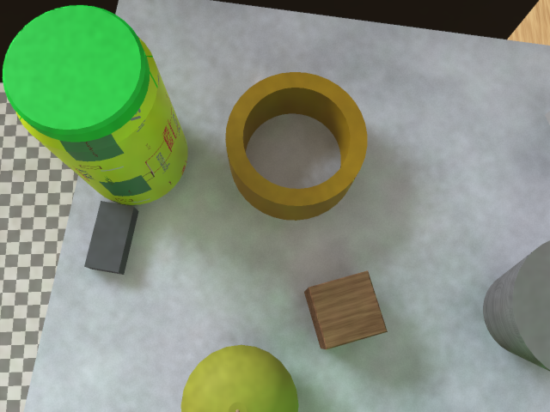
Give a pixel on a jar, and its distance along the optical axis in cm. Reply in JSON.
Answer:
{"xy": [96, 102], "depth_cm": 28.3}

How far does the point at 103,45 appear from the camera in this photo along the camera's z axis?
0.955 feet

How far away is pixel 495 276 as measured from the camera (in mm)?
416

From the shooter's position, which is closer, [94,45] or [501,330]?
[94,45]

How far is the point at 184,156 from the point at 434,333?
22.8 cm

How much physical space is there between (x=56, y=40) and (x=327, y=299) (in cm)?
22.7

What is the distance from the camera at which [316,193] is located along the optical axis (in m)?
0.379

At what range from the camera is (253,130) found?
0.434 meters

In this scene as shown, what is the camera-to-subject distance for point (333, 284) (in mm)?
371

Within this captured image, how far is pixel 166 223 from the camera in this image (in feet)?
1.382

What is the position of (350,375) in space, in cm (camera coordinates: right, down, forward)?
(5.4, 12.3, 39.8)

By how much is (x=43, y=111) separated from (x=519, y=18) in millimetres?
868

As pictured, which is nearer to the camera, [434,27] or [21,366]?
[21,366]

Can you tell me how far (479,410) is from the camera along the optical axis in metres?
0.394

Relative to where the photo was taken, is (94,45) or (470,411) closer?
(94,45)

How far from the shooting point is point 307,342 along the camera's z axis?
0.403 metres

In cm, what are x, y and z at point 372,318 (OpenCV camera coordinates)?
(6.5, 7.5, 36.6)

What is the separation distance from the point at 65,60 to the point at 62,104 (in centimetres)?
2.5
